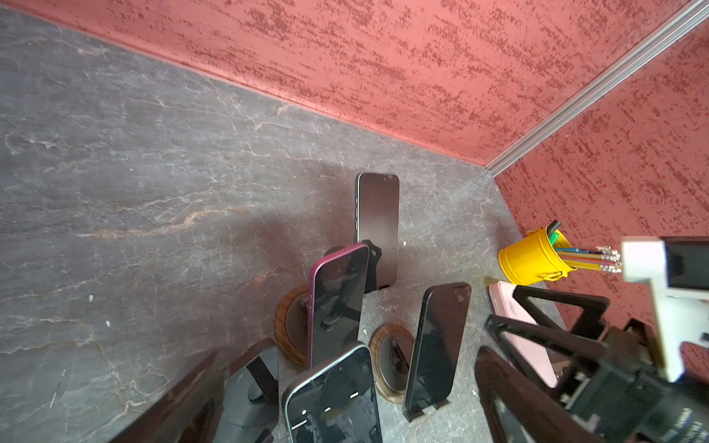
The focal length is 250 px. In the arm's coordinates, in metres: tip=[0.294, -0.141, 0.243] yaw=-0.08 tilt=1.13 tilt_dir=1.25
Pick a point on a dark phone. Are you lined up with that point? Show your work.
Dark phone: at (447, 299)
Spot straight below the gripper: (270, 386)
Gap right in the picture ≈ 0.168 m
Gap up in the picture ≈ 0.077 m
Picture right, in the arm's axes = (cos(yaw), sin(yaw)) = (cos(-0.08), sin(-0.08)) = (0.997, -0.080)
Picture up, in the arm's axes = (-sin(yaw), cos(yaw)) = (0.080, 0.997)
Move = gap right × picture right + gap up × picture up = 0.168 × (0.997, -0.080) + 0.077 × (0.080, 0.997) = (0.174, 0.063) m
Target = tip + move = (0.294, -0.141) + (0.174, 0.063) = (0.468, -0.078) m
Distance to move = √(0.174² + 0.063²) = 0.185 m
Lined up (within 0.02 m)? 0.185 ≥ 0.02, so no
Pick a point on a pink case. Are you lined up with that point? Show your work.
Pink case: at (355, 246)
Spot straight below the gripper: (270, 386)
Gap right in the picture ≈ 0.056 m
Gap up in the picture ≈ 0.109 m
Picture right, in the arm's axes = (cos(yaw), sin(yaw)) = (cos(-0.08), sin(-0.08)) = (0.997, -0.080)
Picture up, in the arm's axes = (-sin(yaw), cos(yaw)) = (0.080, 0.997)
Move = gap right × picture right + gap up × picture up = 0.056 × (0.997, -0.080) + 0.109 × (0.080, 0.997) = (0.065, 0.104) m
Target = tip + move = (0.294, -0.141) + (0.065, 0.104) = (0.359, -0.037) m
Distance to move = √(0.065² + 0.104²) = 0.123 m
Lined up (within 0.02 m)? 0.123 ≥ 0.02, so no
